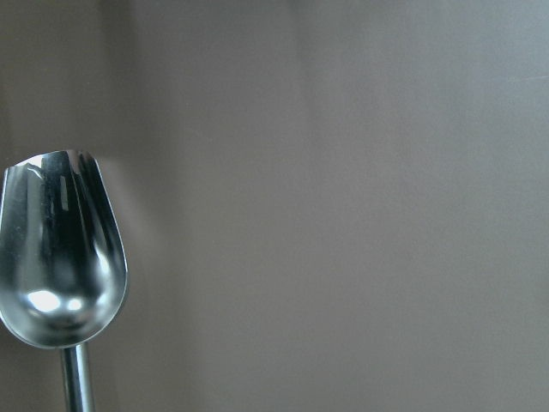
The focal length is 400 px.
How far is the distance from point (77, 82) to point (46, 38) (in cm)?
4.1

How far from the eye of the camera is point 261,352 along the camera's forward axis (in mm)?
339

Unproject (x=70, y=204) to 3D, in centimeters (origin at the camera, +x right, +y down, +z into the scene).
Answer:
(-15.8, 0.0, 30.6)

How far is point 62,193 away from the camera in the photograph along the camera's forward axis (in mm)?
306

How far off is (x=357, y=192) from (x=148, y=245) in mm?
179

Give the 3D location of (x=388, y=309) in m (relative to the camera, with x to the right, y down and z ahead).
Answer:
(0.097, 0.090, 0.341)

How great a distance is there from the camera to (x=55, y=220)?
0.304 meters

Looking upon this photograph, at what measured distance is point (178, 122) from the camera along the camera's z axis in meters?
0.321

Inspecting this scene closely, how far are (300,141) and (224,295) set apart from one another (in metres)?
0.144

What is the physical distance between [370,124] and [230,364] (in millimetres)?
234

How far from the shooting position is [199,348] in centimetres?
33.6

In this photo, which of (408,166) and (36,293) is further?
(408,166)

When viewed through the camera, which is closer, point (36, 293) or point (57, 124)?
point (36, 293)

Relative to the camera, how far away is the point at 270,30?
0.318m

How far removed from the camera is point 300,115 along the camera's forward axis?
32.5cm

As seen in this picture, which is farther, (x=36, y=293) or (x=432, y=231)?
(x=432, y=231)

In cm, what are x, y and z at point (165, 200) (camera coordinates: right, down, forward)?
(-9.0, -0.4, 32.5)

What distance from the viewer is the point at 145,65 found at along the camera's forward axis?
316 millimetres

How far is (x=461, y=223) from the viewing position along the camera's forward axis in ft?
1.109

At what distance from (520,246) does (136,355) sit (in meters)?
0.341

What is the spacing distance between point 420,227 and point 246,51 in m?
0.205
